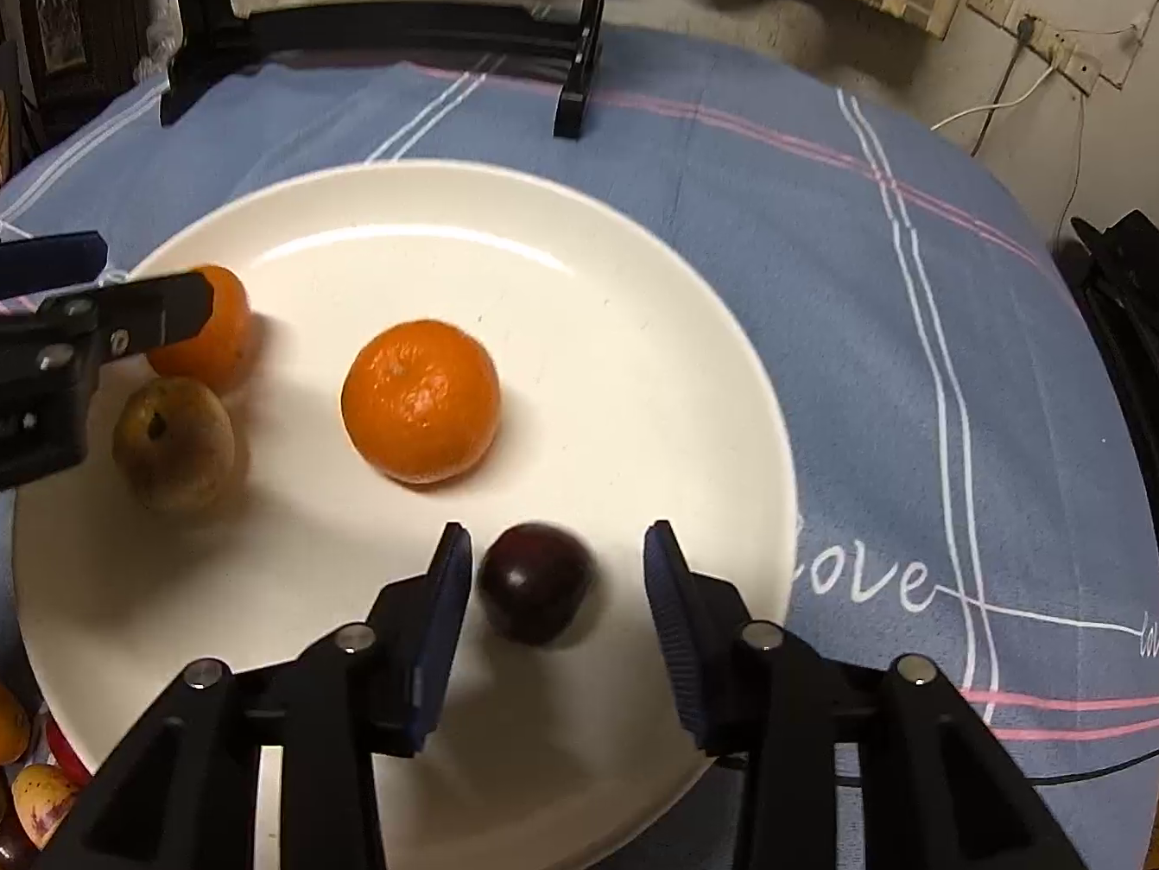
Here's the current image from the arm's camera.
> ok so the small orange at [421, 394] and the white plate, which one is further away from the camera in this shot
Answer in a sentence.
Out of the small orange at [421, 394] and the white plate, the one further from the camera is the white plate.
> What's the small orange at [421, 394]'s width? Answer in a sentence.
The small orange at [421, 394] has a width of 4.5 cm.
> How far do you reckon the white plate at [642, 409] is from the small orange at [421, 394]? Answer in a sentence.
The real-world distance between the white plate at [642, 409] and the small orange at [421, 394] is approximately 7.5 cm.
